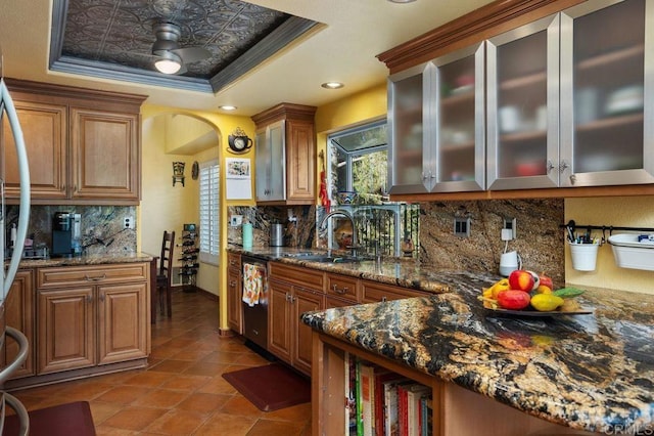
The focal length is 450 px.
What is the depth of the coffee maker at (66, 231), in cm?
384.8
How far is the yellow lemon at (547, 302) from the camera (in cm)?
138.8
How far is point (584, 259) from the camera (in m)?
2.06
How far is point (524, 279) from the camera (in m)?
1.49
